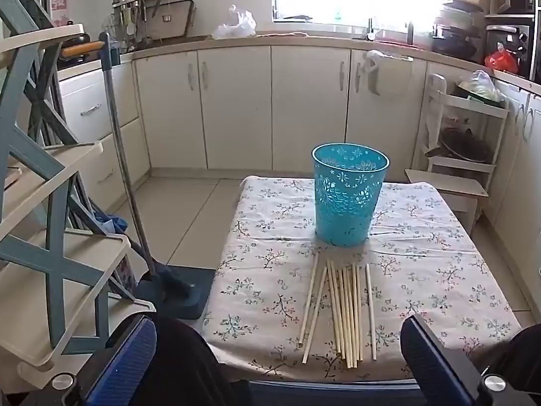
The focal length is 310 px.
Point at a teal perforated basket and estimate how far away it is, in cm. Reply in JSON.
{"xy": [337, 188], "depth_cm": 48.5}
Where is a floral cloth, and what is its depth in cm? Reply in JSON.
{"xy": [428, 269], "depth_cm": 49.8}
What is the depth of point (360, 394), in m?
0.718
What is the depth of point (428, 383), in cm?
8.4
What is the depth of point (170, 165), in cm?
170.8
